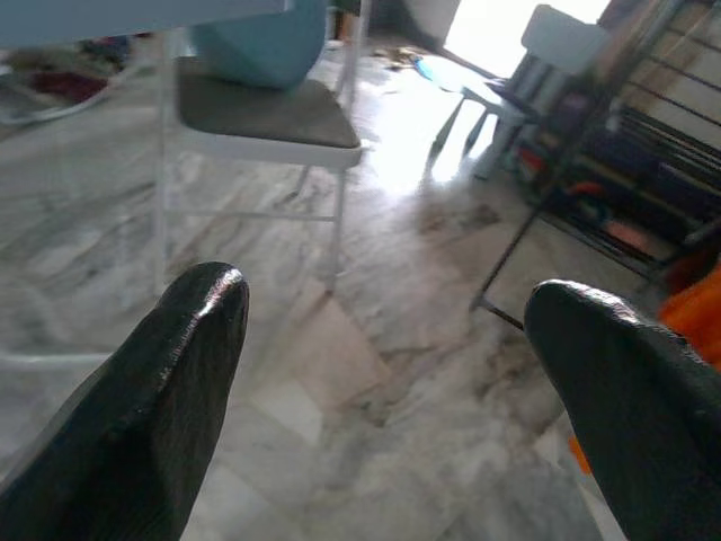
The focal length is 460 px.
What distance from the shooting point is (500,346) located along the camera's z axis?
1179 mm

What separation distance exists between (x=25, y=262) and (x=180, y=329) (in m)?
1.082

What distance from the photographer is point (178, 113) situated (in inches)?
30.91

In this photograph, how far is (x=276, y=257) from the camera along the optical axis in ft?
3.789

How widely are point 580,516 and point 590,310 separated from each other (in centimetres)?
103.2

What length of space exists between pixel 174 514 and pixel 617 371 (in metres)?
0.073

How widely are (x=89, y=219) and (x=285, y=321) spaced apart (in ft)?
1.699

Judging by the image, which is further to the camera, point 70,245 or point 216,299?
point 70,245

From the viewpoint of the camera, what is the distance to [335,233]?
110.6cm

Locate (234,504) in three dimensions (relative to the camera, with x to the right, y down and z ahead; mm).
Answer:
(-219, 390, 758)

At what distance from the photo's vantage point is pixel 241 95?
894 millimetres

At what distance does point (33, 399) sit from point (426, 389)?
2.424ft

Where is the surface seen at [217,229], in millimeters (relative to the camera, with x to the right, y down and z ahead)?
(-377, -104, 1161)

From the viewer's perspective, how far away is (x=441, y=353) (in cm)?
109.9

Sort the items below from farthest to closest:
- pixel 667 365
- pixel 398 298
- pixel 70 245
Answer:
pixel 398 298, pixel 70 245, pixel 667 365

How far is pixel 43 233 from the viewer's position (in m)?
0.985

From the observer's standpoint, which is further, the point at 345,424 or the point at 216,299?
the point at 345,424

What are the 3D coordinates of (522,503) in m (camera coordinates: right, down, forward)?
(0.306, 0.457, 0.892)

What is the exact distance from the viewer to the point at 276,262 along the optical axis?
1145 millimetres

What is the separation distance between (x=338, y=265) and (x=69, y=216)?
25.13 inches

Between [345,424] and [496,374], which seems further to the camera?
[496,374]

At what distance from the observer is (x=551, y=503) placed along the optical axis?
0.911m

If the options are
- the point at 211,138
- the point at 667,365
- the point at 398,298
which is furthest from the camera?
the point at 398,298
